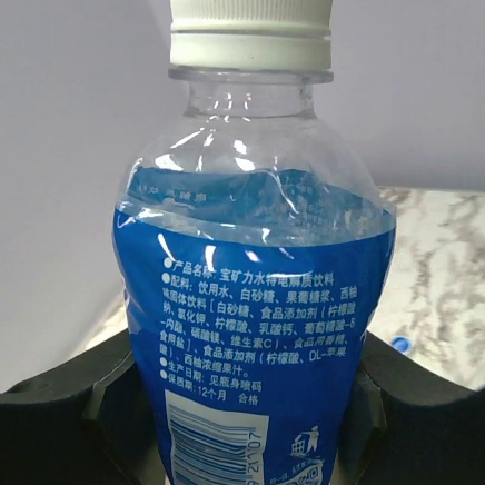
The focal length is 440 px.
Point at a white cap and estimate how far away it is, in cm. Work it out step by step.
Position in the image: (253, 23)
Endpoints: (172, 23), (328, 23)
Size in pixels = 328 - 172 = 156 px
Actual size ≈ 2.8 cm
Distance from the camera = focal length * actual size / size in pixels = 440 * 2.8 / 156 = 7.9 cm
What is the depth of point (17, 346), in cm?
65.8
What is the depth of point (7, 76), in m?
0.60
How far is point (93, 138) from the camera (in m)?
0.74
